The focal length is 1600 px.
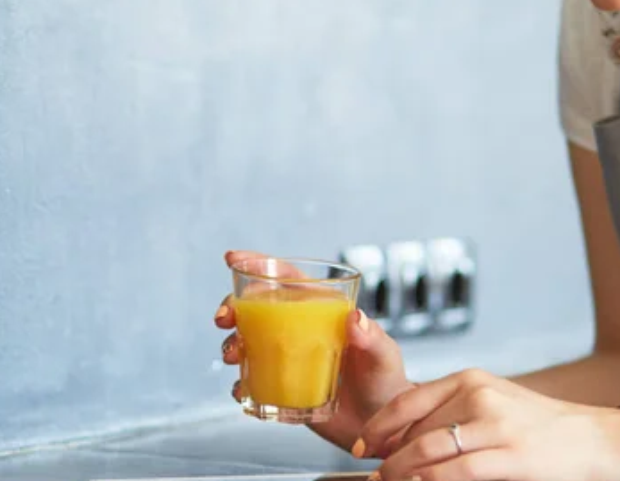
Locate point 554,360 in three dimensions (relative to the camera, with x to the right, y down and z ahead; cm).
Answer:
(38, 18, 246)

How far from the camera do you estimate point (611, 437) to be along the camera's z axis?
130 centimetres

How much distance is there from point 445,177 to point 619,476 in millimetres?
1027

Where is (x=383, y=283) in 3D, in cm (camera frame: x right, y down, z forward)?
(10, 6, 216)

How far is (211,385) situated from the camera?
1.92 m

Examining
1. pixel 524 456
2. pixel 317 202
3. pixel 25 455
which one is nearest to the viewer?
pixel 524 456

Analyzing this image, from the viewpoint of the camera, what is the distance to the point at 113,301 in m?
1.78

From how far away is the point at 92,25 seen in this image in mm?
1722

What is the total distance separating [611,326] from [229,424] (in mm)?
466

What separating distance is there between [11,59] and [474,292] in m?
0.92

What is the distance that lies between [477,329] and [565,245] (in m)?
0.27

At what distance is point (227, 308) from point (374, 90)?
2.62 ft

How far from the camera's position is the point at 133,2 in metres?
1.77

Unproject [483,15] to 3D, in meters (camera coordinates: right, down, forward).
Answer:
(0.25, -0.33, 2.32)

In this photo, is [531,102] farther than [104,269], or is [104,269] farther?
[531,102]

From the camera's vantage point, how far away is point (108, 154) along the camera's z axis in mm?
1752

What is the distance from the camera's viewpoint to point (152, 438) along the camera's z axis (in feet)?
5.92

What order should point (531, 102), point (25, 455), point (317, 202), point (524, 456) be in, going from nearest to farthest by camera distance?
point (524, 456) < point (25, 455) < point (317, 202) < point (531, 102)

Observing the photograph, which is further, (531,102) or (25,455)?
(531,102)

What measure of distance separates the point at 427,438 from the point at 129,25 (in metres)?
0.71

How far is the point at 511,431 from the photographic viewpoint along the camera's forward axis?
1.25 m

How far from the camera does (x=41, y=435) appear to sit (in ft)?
5.60

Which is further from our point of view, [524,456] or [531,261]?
[531,261]
